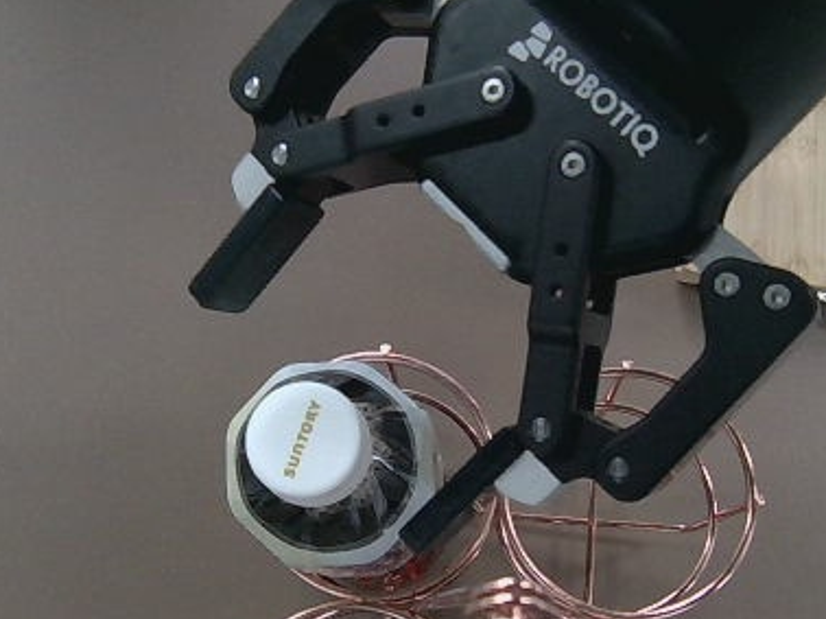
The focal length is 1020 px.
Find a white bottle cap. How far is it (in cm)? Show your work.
Location: (307, 436)
Opposite edges: (263, 398), (355, 489)
Size in pixels = √((355 − 263)² + (489 − 398)²) = 129 px
Real size ≈ 3.3 cm
Distance = focal length × real size ÷ size in pixels = 1020 × 3.3 ÷ 129 = 26.1 cm
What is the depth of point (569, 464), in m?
0.21
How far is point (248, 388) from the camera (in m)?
0.48
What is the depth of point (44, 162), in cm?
49.6
